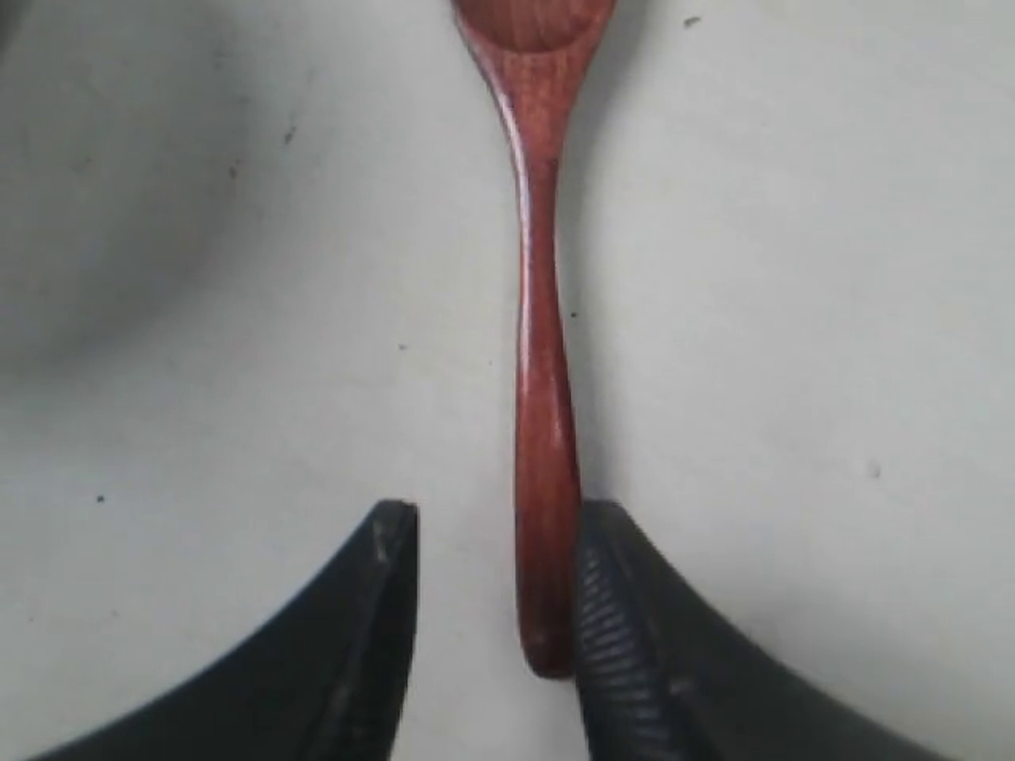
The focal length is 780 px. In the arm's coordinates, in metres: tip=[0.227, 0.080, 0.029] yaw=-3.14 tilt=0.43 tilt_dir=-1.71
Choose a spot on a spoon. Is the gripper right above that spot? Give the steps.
Spoon: at (533, 46)
Going straight down, the gripper lands at: (485, 514)
Gap right in the image ≈ 0.008 m
Gap up in the image ≈ 0.099 m
Image right, in the arm's axes = (cos(yaw), sin(yaw)) = (cos(-3.14), sin(-3.14)) = (-1.000, -0.002)
Image up, in the arm's axes = (-sin(yaw), cos(yaw)) = (0.002, -1.000)
Move = gap right * image right + gap up * image up = 0.008 * (-1.000, -0.002) + 0.099 * (0.002, -1.000) = (-0.008, -0.099) m
Goal = tip + move = (0.227, 0.080) + (-0.008, -0.099) = (0.219, -0.019) m
Length of the move = sqrt((-0.008)^2 + (-0.099)^2) = 0.099 m
Lined up (within 0.02 m)? 0.099 >= 0.02, so no
